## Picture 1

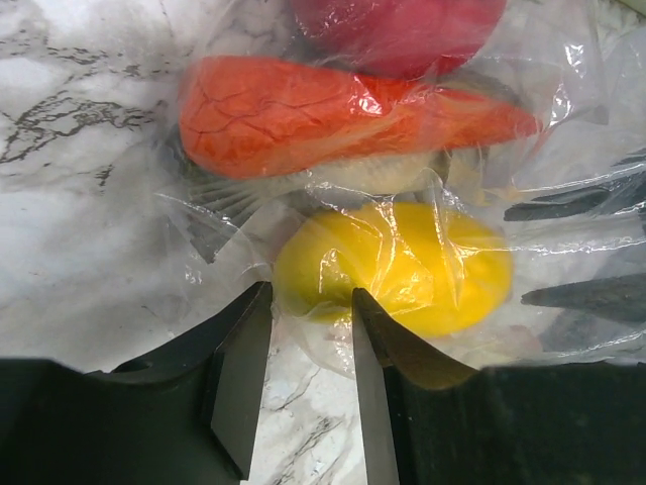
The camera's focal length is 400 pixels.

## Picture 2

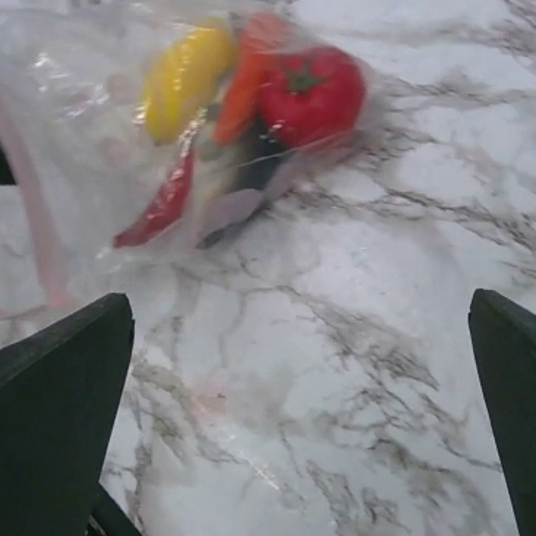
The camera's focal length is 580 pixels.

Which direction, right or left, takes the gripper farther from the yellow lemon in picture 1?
left
